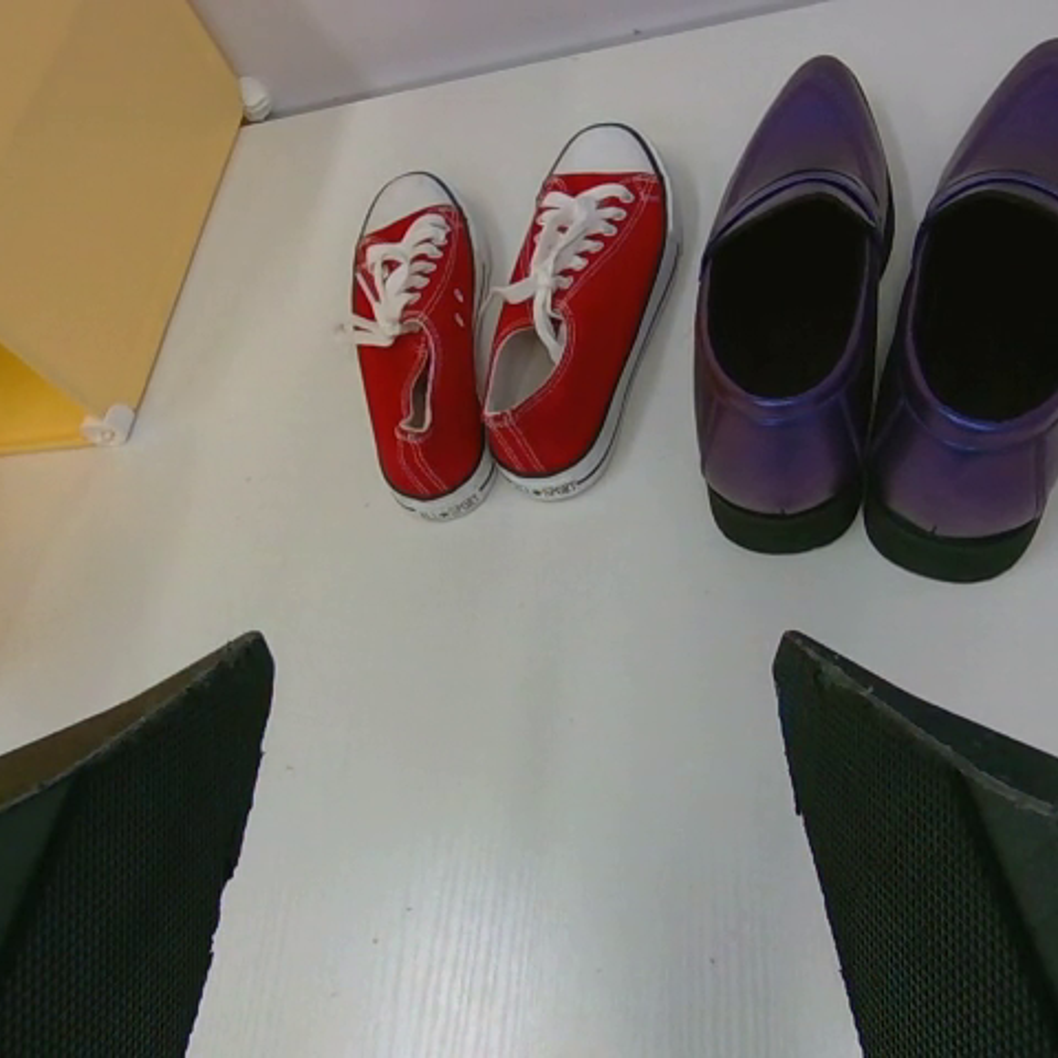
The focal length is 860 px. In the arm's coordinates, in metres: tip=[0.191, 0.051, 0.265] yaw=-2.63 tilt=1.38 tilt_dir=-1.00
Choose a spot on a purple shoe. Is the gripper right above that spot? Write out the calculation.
Purple shoe: at (1026, 270)
Where the gripper would land: (708, 856)
Offset right in the image ~ 0.164 m
Offset up in the image ~ 0.211 m
Image right, in the arm's axes = (cos(yaw), sin(yaw)) = (cos(-2.63), sin(-2.63)) = (-0.872, -0.490)
Image up, in the arm's axes = (-sin(yaw), cos(yaw)) = (0.490, -0.872)
Move = offset right * image right + offset up * image up = 0.164 * (-0.872, -0.490) + 0.211 * (0.490, -0.872) = (-0.040, -0.264) m
New position = tip + move = (0.191, 0.051) + (-0.040, -0.264) = (0.151, -0.213) m
Distance to move = sqrt((-0.040)**2 + (-0.264)**2) = 0.267 m
Lined up (within 0.02 m)? 0.267 >= 0.02, so no
